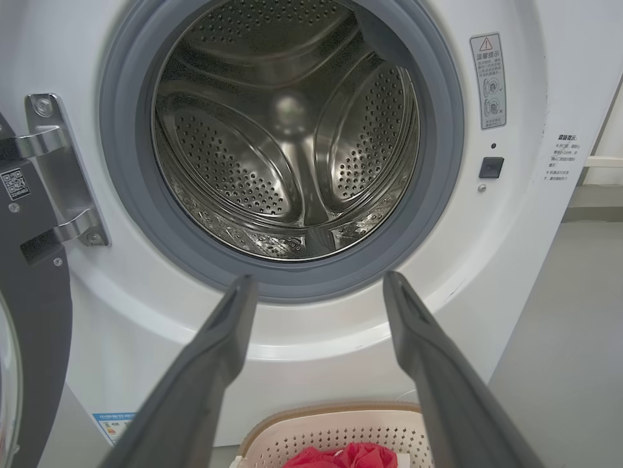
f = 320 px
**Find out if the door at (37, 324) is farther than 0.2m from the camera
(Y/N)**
Y.

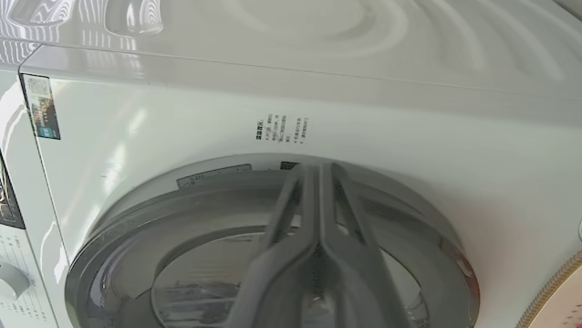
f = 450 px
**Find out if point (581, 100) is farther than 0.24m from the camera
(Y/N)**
Y.

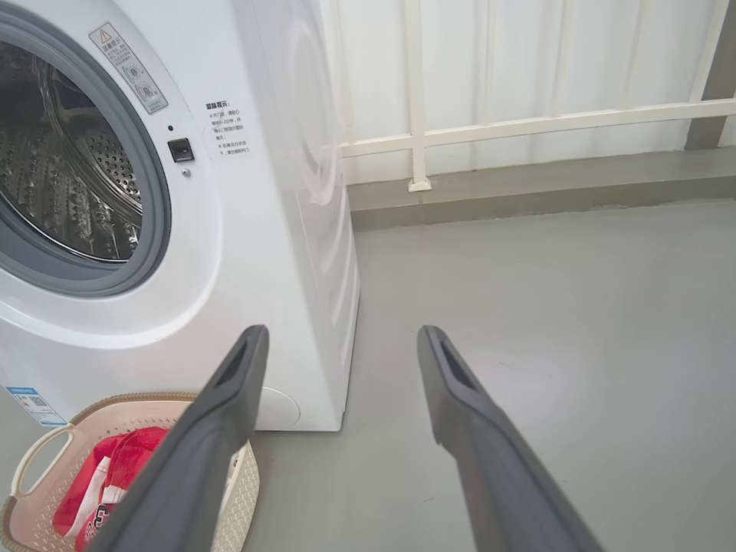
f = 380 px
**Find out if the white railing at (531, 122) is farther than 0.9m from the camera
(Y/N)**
Y.

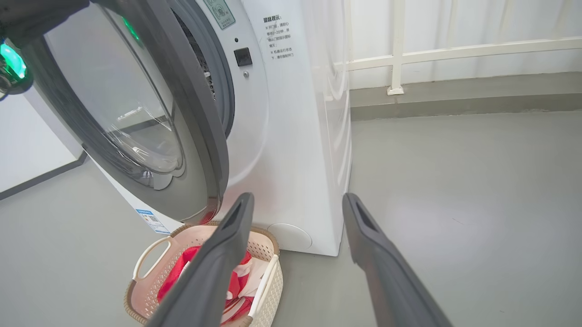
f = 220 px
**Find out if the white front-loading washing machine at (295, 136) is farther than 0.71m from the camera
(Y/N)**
N.

